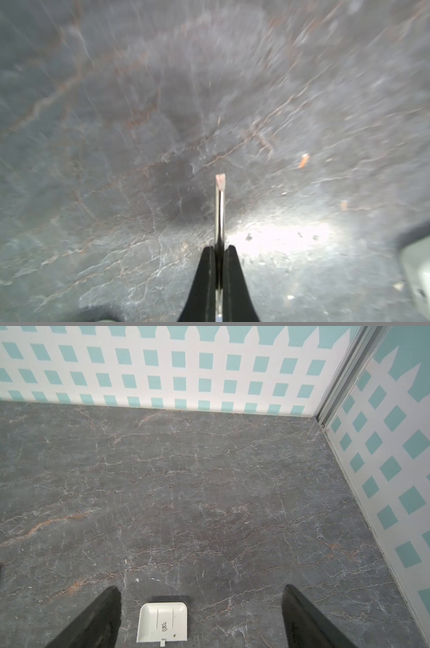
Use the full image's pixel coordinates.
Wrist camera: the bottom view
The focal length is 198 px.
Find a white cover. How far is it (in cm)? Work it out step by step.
Pixel: (162, 620)
Edge pixels: (138, 624), (187, 624)
Span in the image = 187 − 138 = 49 px
Physical span ≈ 5.6 cm
Depth = focal length × physical span / span in the image = 198 × 5.6 / 49 = 22.6 cm
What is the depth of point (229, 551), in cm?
28.3
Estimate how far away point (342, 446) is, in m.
0.451
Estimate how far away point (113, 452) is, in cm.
38.7
